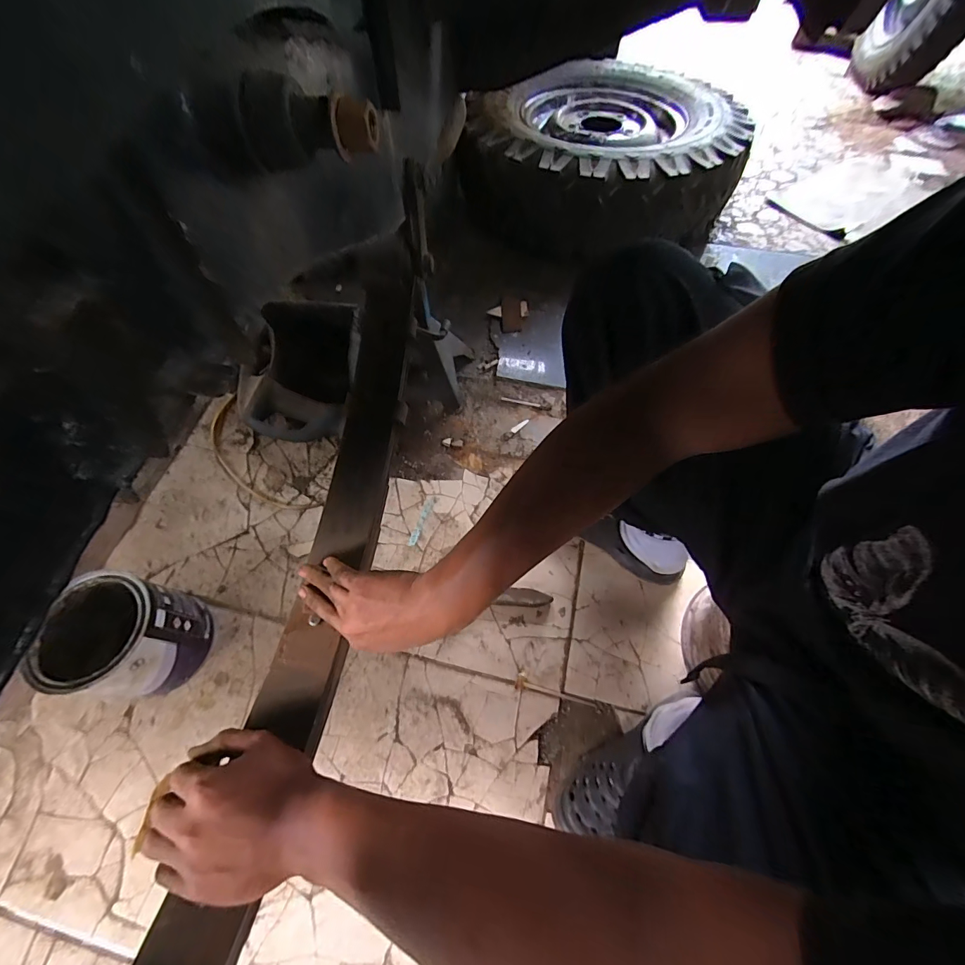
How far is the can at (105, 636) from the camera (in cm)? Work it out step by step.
Edge pixels: (30, 646), (212, 644)
Physical size ~ 26.4 cm
Size in pixels = sqrt((212 - 30)**2 + (646 - 644)**2) = 182 px
Focal length ~ 410 px
Depth = focal length * physical size / size in pixels = 410 * 26.4 / 182 = 59.5 cm
